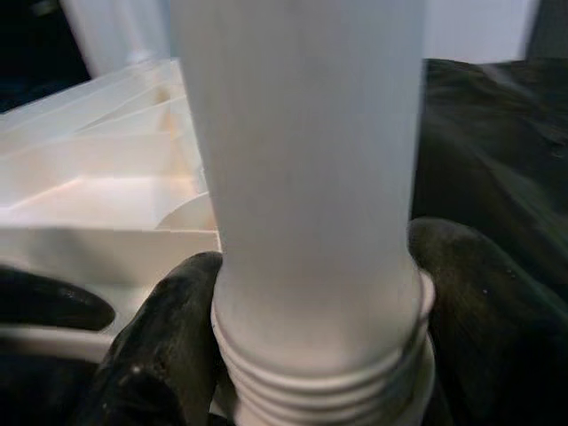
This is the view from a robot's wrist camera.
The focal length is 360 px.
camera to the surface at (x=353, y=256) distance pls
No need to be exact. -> 2 inches.
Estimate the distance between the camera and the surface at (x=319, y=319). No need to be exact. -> 2 inches.
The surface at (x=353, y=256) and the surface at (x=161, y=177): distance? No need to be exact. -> 12 inches.
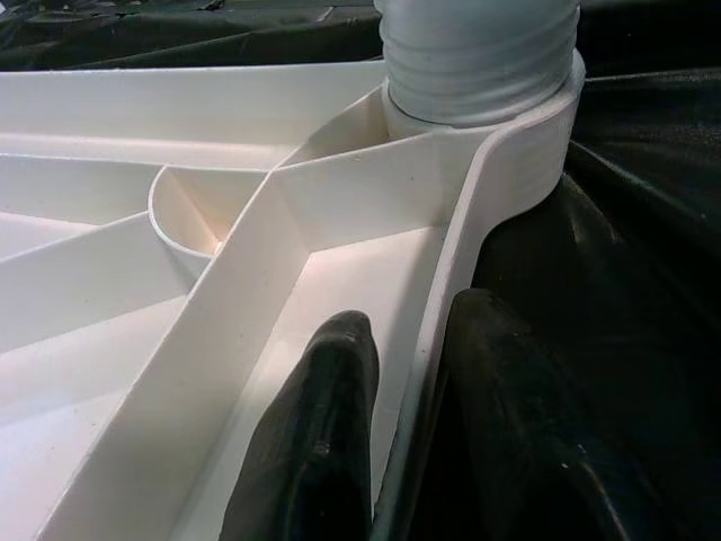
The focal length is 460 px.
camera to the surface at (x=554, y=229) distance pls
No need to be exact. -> 5 inches.
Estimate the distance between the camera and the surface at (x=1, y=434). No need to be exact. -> 6 inches.
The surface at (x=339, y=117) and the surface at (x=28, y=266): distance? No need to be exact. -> 5 inches.
